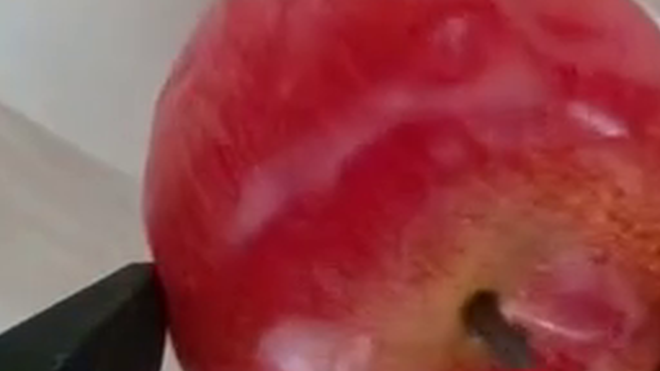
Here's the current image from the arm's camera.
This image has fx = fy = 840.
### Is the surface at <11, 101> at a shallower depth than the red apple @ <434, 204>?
No

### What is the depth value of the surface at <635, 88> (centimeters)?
The depth is 9 cm.

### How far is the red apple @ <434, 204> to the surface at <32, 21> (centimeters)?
About 9 cm.

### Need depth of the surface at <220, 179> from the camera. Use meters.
It's roughly 0.09 m from the lens.

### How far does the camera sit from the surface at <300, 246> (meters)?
It's roughly 0.09 m from the lens.

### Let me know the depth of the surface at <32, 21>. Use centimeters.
It's 15 cm away.

